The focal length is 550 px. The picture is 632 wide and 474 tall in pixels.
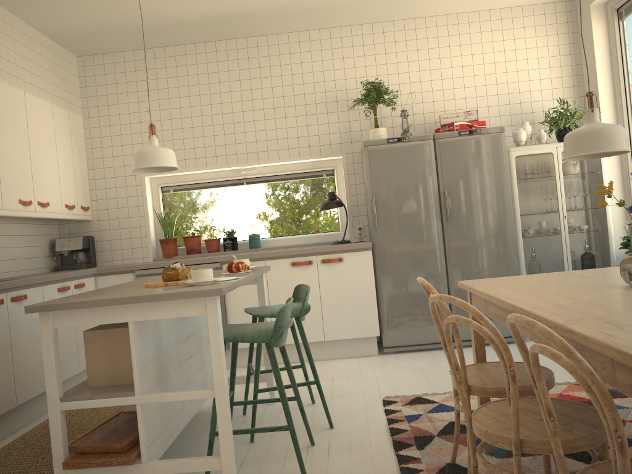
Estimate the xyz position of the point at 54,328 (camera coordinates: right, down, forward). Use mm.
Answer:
(-1051, 382, 2197)

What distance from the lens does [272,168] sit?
5.16 meters

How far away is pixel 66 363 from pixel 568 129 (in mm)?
4339

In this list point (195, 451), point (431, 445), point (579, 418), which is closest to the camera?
point (579, 418)

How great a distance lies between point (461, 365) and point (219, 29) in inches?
151

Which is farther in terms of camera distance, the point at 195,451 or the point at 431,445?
the point at 195,451

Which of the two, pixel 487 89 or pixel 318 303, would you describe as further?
pixel 487 89

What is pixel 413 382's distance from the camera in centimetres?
362

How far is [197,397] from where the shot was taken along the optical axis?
85.4 inches

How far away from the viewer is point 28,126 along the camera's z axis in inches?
164

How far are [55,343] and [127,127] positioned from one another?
10.8 ft

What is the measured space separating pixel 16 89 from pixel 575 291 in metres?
3.99

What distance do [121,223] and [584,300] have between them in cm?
432

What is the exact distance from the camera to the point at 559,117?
4.57m

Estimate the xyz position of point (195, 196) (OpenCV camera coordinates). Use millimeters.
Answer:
(-1152, -348, 5226)

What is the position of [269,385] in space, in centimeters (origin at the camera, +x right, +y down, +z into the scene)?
(-29, 95, 342)

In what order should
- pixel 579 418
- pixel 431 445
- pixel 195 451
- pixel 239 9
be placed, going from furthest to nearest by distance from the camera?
pixel 239 9
pixel 195 451
pixel 431 445
pixel 579 418

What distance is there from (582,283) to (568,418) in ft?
1.95

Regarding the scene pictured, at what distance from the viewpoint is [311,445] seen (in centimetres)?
269

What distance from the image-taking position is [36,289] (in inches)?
144

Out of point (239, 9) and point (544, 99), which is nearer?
point (239, 9)

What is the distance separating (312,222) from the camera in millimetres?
5175

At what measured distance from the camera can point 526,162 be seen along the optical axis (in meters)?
4.46
